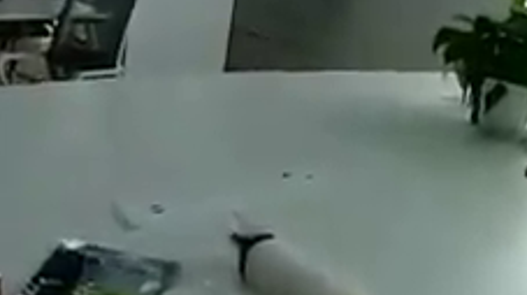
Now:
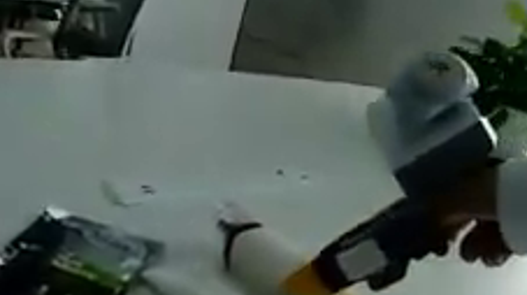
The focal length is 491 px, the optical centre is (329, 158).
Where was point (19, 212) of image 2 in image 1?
[36, 248]
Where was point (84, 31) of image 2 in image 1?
[77, 43]
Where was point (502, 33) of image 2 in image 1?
[492, 8]
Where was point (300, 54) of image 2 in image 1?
[294, 43]
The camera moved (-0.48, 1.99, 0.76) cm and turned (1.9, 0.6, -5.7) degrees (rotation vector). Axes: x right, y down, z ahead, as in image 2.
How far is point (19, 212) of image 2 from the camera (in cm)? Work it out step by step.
In image 1: (36, 248)
Lens distortion: too large to triangulate
Depth by eye ≈ 38.0 cm
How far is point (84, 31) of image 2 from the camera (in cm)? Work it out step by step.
In image 1: (77, 43)
Lens distortion: too large to triangulate
Depth by eye ≈ 201.3 cm
